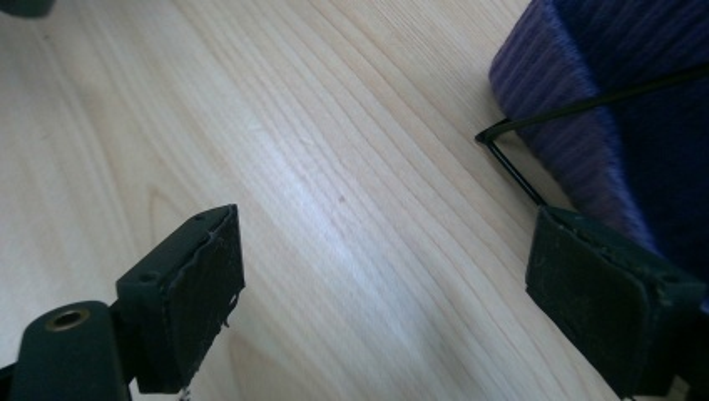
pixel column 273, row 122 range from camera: 6.8 in
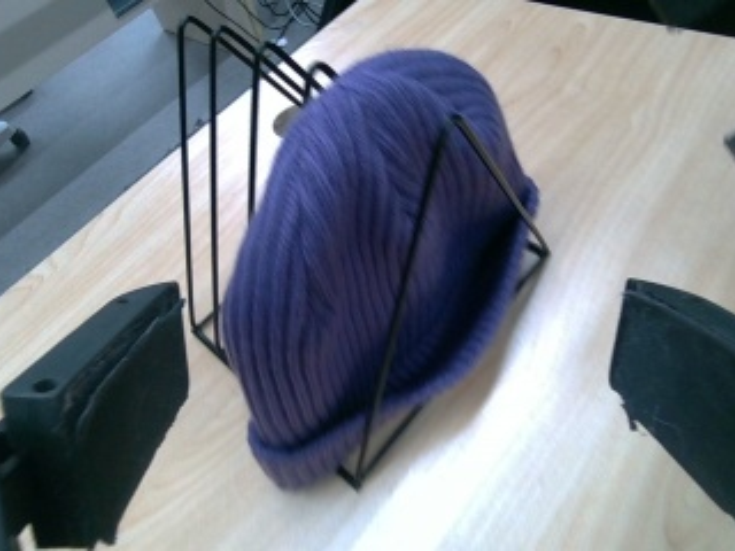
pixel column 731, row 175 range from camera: 13.6 in
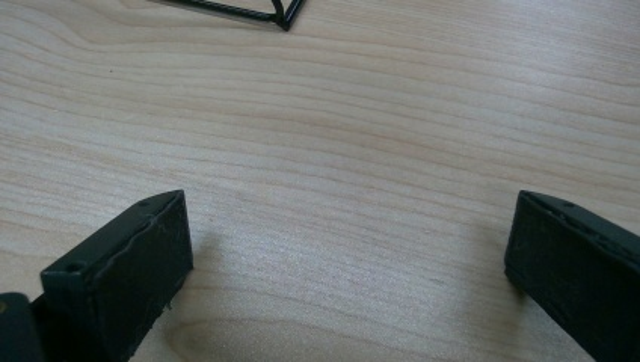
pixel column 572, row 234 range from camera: 2.5 in
